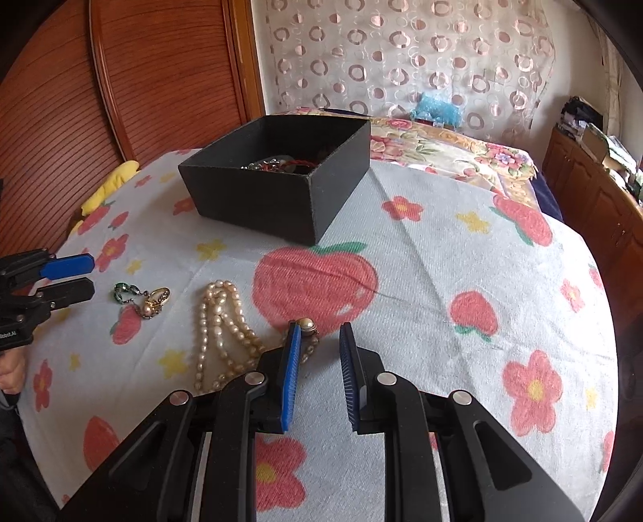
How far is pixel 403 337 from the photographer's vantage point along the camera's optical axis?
0.126 m

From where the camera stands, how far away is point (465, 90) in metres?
1.216

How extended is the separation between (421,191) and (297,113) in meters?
1.265

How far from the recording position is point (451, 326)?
127 millimetres

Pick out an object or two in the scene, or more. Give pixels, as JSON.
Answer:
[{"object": "wooden headboard", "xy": [141, 80]}]

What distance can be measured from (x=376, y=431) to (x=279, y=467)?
0.191 ft

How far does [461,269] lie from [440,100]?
6.367 ft

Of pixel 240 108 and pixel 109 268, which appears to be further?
pixel 240 108

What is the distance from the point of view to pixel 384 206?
0.199 meters

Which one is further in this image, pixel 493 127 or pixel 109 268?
pixel 493 127

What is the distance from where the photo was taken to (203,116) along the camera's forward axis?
888mm

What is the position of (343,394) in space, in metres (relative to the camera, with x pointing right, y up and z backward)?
(0.011, -0.060, -0.110)

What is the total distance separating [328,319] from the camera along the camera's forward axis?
0.451 ft

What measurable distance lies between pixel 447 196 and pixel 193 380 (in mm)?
250

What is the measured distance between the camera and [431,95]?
1382 millimetres

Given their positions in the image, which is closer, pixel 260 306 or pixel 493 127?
pixel 260 306

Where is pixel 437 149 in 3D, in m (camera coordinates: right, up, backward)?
(0.504, 0.519, -0.890)

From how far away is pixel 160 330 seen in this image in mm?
137
